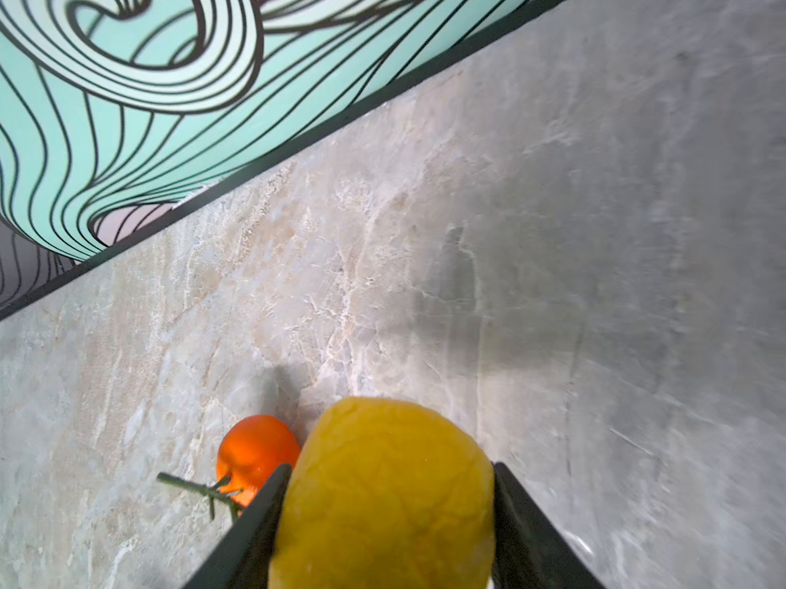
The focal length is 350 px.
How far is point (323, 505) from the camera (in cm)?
6.5
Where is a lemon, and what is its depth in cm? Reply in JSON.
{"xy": [386, 523], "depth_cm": 6.4}
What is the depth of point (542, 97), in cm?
14.4
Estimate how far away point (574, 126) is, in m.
0.137
